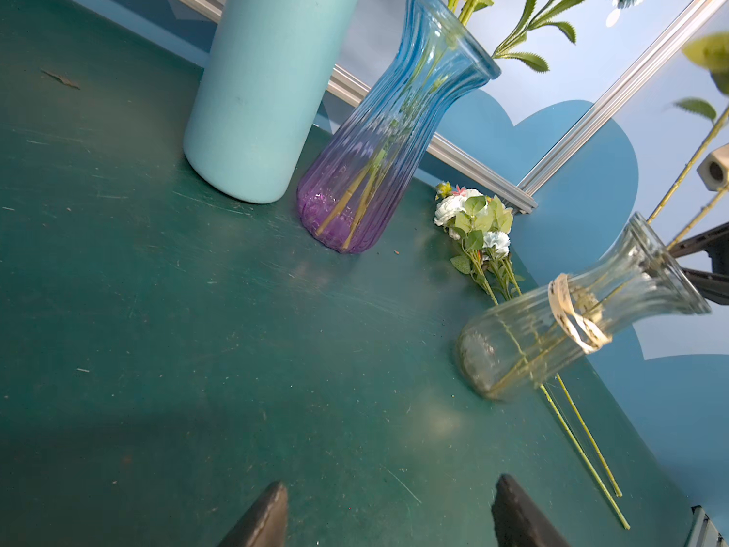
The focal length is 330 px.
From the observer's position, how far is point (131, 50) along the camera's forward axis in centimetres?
36.3

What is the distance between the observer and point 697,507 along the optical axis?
0.48 metres

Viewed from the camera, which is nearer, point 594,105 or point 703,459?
point 703,459

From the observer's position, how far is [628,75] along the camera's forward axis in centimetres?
64.2

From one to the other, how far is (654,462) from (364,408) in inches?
23.44

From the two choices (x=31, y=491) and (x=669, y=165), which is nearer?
(x=31, y=491)

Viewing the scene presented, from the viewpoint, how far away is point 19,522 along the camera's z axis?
13.6cm

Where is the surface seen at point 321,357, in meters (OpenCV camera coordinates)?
(-0.033, 0.063, 0.261)

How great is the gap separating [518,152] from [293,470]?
2.509 feet

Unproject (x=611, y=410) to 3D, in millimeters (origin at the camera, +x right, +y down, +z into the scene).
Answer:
(434, 225, 522)

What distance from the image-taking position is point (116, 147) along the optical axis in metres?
0.28

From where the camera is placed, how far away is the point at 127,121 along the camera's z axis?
0.30m

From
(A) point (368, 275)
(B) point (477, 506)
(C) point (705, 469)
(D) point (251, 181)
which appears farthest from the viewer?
(C) point (705, 469)

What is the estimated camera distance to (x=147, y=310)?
21.2 cm

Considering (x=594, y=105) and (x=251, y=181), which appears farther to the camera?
(x=594, y=105)

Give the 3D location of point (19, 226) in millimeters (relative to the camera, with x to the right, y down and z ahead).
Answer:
(-195, -25, 204)

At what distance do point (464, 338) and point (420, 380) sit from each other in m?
0.08

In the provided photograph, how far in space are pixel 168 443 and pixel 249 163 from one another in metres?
0.21

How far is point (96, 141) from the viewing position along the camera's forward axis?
0.884ft

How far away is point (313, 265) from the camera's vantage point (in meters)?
0.32

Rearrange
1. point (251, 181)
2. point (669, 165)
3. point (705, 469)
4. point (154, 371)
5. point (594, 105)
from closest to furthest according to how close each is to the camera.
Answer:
1. point (154, 371)
2. point (251, 181)
3. point (705, 469)
4. point (669, 165)
5. point (594, 105)

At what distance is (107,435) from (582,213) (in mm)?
825

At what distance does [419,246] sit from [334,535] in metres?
0.35
